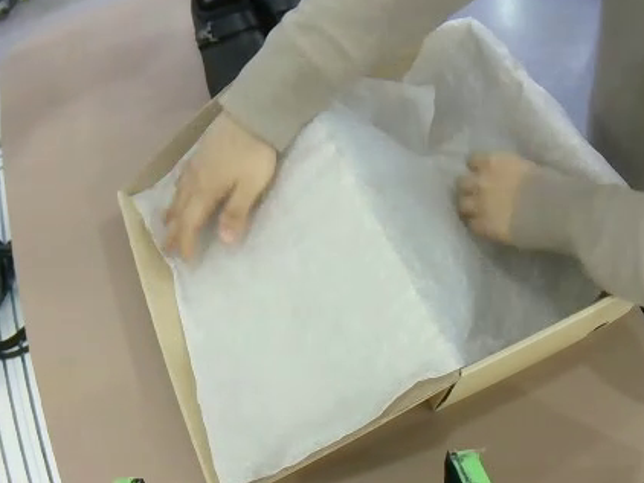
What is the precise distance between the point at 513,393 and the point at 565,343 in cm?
6.7

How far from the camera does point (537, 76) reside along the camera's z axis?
200.8cm

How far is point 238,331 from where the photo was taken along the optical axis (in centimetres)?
47.9

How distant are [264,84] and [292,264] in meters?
0.15

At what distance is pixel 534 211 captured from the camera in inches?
17.14

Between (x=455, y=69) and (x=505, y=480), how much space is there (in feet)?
1.37

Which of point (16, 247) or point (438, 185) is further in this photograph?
point (16, 247)

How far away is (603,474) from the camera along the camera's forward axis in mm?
424

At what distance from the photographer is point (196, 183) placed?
1.549ft

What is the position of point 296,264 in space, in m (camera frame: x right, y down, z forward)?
(-0.021, 0.019, 0.456)

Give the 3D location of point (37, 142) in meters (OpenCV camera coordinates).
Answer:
(-0.375, -0.139, 0.661)

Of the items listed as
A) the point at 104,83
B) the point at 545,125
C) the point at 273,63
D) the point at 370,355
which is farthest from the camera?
the point at 104,83

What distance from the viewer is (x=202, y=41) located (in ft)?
2.10

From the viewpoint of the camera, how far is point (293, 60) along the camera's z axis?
43.3cm

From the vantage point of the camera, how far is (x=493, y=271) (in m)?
0.52

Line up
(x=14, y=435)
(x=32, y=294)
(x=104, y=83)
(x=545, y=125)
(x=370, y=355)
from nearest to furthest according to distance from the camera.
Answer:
(x=370, y=355), (x=545, y=125), (x=32, y=294), (x=14, y=435), (x=104, y=83)

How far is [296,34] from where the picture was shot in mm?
428

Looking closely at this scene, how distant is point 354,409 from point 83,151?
1.552 feet

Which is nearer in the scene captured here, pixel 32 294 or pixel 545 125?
pixel 545 125

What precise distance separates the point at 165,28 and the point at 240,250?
0.45 meters

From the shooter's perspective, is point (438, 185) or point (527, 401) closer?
point (527, 401)

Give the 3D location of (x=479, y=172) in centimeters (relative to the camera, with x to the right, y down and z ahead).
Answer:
(14.1, -6.3, 47.9)

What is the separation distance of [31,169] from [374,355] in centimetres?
50.6
